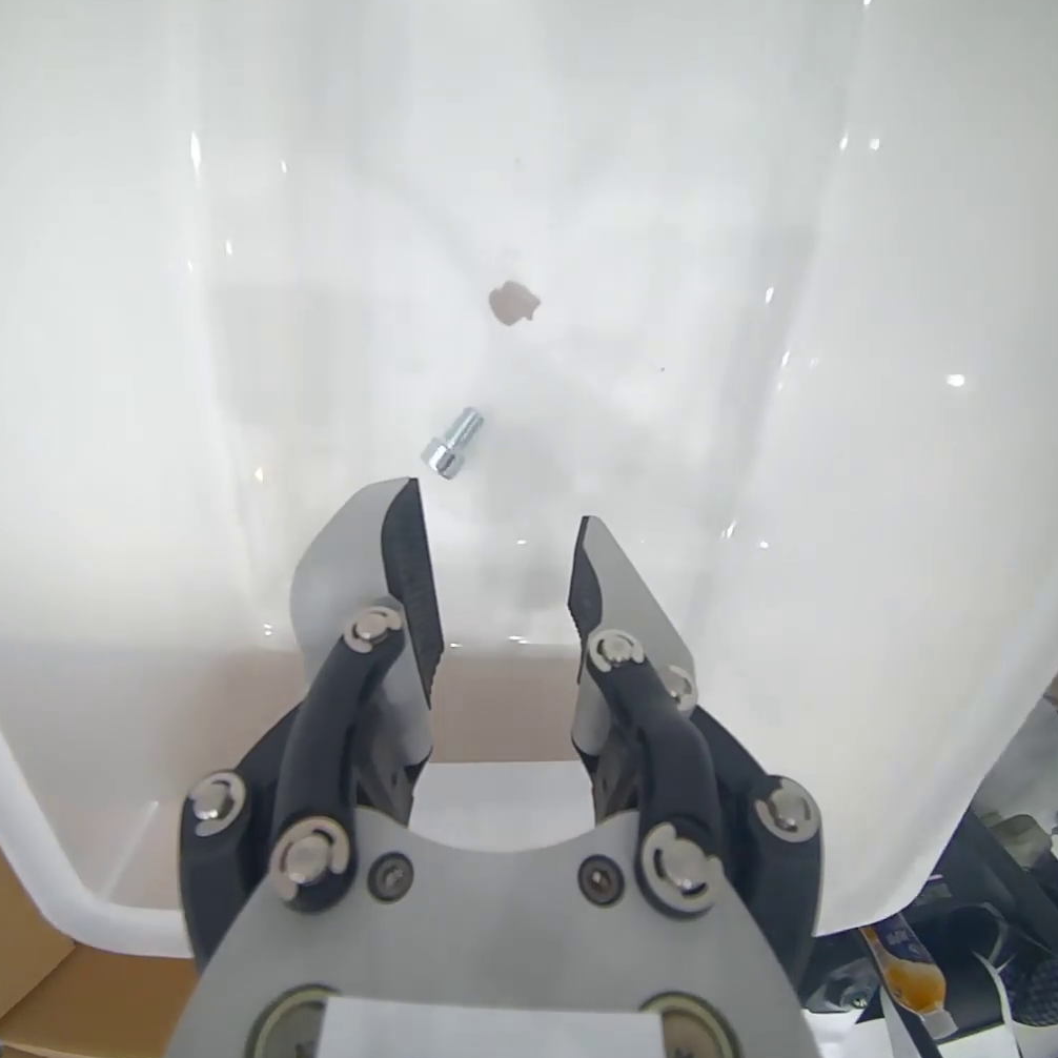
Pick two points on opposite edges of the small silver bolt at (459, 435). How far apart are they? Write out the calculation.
True size ≈ 2.4 cm
Endpoints: (433, 470), (479, 411)
Size in the image = √((479 - 433)² + (470 - 411)²) = 75 px
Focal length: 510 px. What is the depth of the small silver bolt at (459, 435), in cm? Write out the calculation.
Distance from the camera = focal length · true size / size in the image = 510 · 2.4 / 75 = 16.3 cm
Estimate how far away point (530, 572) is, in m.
0.182
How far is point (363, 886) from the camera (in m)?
0.058
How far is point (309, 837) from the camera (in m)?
0.060
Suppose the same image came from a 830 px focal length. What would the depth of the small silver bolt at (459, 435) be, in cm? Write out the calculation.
Distance from the camera = focal length · true size / size in the image = 830 · 2.4 / 75 = 26.6 cm
